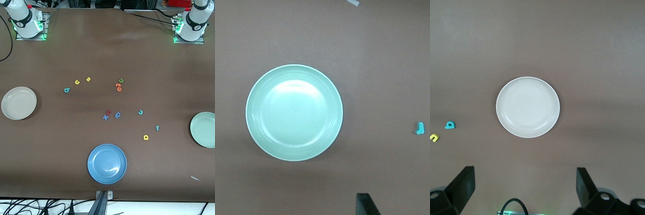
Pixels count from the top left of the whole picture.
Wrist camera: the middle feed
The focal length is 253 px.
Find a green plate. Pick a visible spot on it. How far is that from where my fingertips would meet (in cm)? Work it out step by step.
Where the fingertips would meet: at (282, 198), depth ≈ 16.4 cm
Green plate: at (294, 112), depth ≈ 53.0 cm
Forward = object depth − fingertip depth = 53.0 − 16.4 = 36.6 cm
Right of the fingertips ≈ 0.3 cm
Down from the fingertips ≈ -4.4 cm
Total distance = √(forward² + right² + down²) = √(36.6² + 0.3² + (-4.4)²) = 36.9 cm
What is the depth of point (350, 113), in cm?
53.6
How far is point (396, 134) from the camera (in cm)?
53.7
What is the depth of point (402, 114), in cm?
53.6
